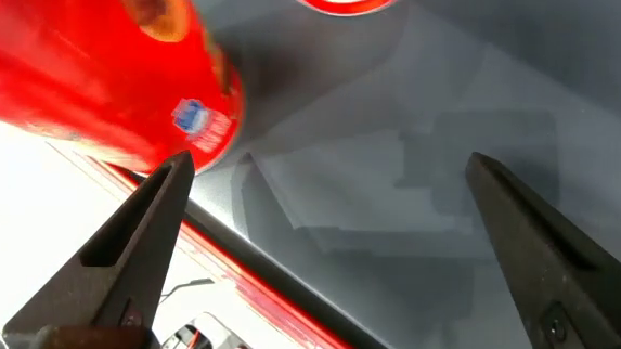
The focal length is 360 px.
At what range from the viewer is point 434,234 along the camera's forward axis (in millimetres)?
145

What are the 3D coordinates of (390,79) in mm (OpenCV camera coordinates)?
(36, -42, 160)

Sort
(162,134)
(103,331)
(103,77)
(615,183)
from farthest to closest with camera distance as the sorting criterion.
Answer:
(615,183), (162,134), (103,77), (103,331)

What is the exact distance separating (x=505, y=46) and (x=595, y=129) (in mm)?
51

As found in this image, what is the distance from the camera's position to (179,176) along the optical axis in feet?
0.357

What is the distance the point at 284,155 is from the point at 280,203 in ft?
0.069

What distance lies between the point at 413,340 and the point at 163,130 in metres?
0.120

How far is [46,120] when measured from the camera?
85 millimetres

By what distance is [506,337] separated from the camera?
0.446 feet

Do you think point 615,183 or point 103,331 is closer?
point 103,331

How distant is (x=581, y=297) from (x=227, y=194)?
0.402ft

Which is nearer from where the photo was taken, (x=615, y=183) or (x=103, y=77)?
(x=103, y=77)

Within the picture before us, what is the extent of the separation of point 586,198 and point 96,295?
0.173 m

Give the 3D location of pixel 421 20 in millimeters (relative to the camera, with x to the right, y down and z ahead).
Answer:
(51, -72, 166)

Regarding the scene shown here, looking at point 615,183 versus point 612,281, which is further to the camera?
point 615,183

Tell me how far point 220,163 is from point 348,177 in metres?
0.056

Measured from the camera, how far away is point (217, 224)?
0.496 feet

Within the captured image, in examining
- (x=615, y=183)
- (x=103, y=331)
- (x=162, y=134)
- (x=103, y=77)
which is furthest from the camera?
(x=615, y=183)

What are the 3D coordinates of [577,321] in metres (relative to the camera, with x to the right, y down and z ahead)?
(0.053, 0.029, 0.072)

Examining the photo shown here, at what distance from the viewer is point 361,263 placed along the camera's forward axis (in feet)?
0.472

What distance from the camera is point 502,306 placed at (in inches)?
5.45

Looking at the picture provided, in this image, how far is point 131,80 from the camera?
0.093 m

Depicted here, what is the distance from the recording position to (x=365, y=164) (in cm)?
15.2
